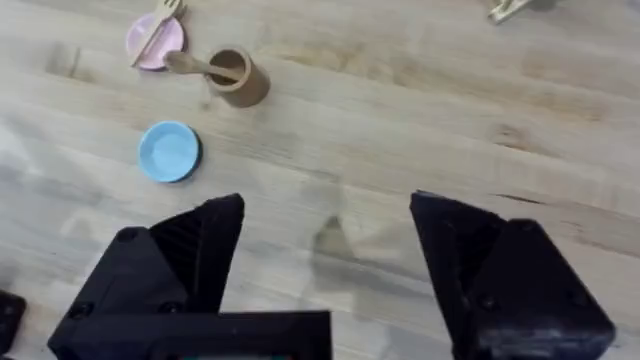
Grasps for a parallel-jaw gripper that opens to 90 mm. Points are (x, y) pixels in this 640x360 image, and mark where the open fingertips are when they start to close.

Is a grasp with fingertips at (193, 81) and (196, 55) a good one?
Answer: Yes

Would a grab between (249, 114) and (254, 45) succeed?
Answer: Yes

